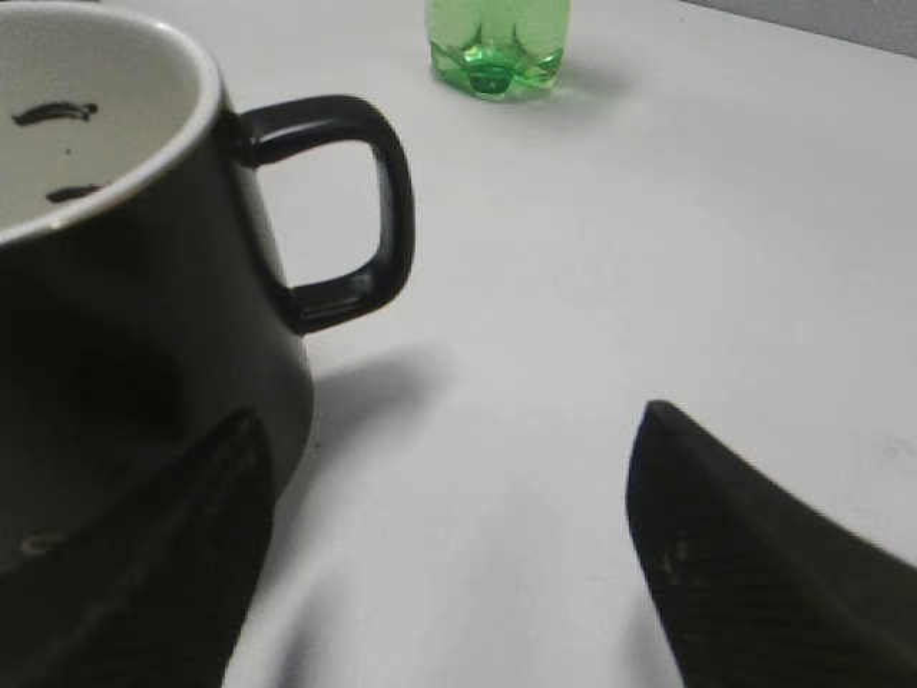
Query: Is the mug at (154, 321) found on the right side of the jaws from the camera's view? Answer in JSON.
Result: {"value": false}
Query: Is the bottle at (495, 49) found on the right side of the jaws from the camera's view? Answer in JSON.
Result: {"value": true}
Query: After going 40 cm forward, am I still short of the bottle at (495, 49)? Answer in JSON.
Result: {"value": false}
